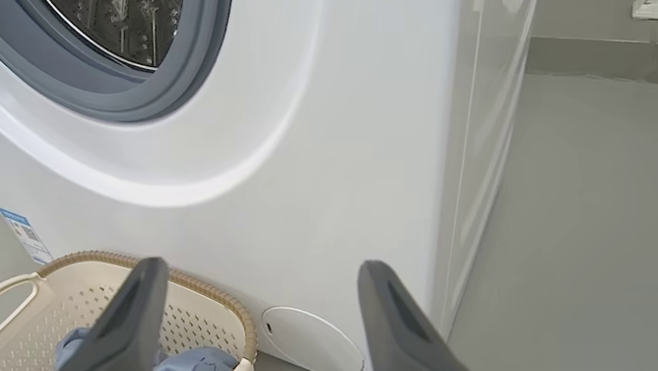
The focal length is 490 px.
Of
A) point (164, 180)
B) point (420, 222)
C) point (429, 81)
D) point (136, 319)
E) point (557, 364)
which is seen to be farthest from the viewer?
point (557, 364)

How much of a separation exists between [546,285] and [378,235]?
346 millimetres

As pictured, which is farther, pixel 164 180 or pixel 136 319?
pixel 164 180

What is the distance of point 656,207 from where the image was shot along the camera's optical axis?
682 mm

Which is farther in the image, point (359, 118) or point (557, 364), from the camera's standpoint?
point (557, 364)

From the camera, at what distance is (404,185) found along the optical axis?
11.75 inches

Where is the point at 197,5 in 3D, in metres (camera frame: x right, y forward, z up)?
(-0.080, 0.294, 0.111)

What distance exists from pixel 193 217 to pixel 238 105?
0.126 meters

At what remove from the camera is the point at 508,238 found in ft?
2.151

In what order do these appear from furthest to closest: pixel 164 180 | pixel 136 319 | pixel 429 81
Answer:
pixel 164 180, pixel 429 81, pixel 136 319

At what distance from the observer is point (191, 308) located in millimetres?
478

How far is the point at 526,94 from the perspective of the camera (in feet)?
3.038

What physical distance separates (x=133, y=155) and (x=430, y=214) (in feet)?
0.879

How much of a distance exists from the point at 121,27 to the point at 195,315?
304mm

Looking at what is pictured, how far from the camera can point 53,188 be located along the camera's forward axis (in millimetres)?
492

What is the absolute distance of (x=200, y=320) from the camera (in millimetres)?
481

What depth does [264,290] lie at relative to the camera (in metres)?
0.438

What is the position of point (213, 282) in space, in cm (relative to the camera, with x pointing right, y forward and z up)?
(-11.3, 46.7, -9.7)

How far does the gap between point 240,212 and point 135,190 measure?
12.9 centimetres

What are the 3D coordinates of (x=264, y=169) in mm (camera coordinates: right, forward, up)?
(-45, 340, 10)

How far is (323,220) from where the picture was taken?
346mm

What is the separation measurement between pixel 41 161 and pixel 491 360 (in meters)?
0.502

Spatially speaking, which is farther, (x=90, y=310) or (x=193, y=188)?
(x=90, y=310)
